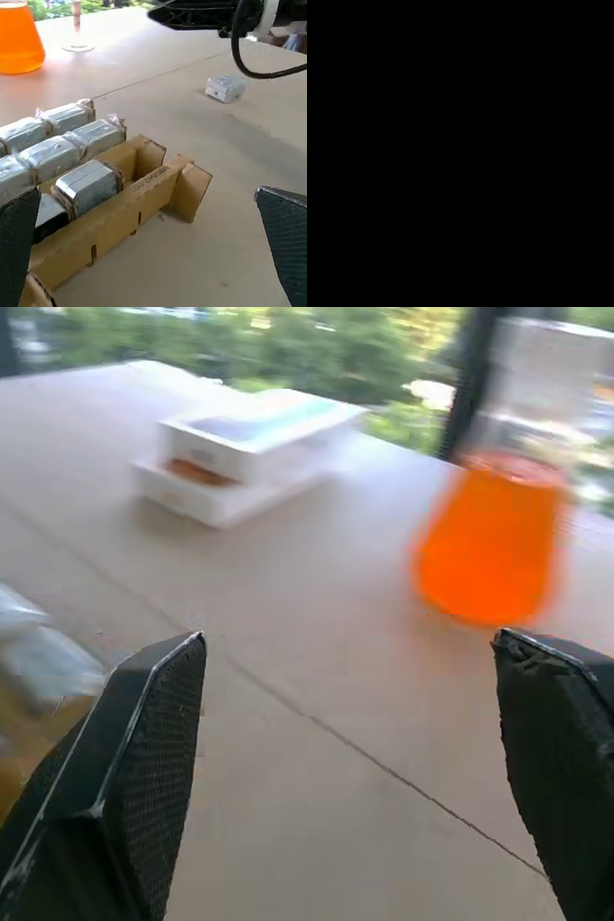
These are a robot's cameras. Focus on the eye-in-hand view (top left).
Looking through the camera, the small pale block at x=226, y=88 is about 42.5 cm away.
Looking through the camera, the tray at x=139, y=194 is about 22.4 cm away.
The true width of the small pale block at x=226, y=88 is 5.3 cm.
